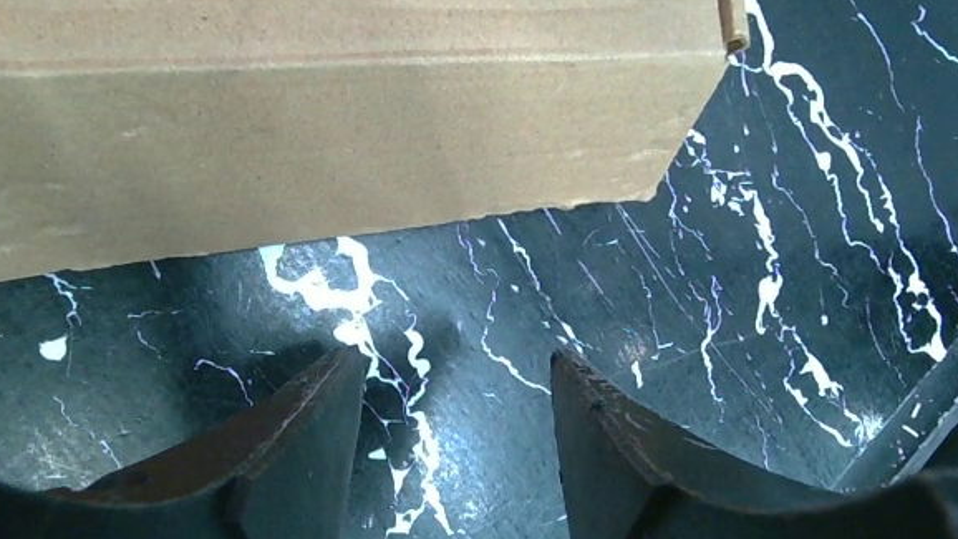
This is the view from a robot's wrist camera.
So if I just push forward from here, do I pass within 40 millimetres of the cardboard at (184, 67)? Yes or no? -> No.
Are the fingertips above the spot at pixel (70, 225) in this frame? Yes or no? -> No.
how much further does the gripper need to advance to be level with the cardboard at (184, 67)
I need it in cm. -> 1.9
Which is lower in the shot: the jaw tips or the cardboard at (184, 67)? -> The jaw tips.
